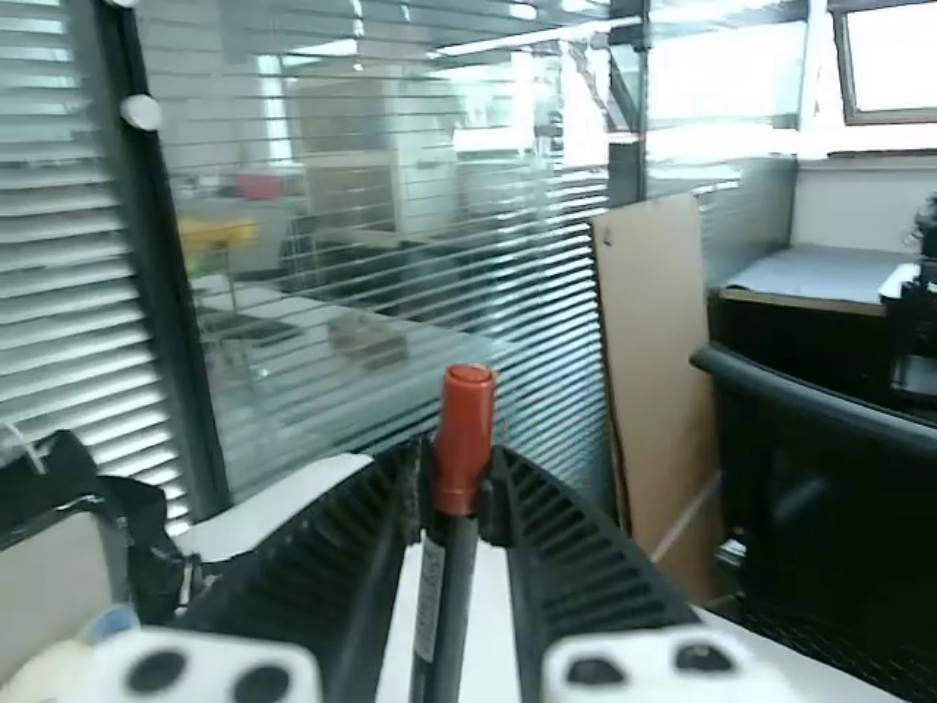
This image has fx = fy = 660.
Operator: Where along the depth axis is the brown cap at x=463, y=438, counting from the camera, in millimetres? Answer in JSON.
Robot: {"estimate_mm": 128}
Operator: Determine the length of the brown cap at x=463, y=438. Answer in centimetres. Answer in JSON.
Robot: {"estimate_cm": 3.0}
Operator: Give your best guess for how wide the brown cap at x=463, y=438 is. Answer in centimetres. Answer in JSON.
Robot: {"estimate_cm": 1.1}
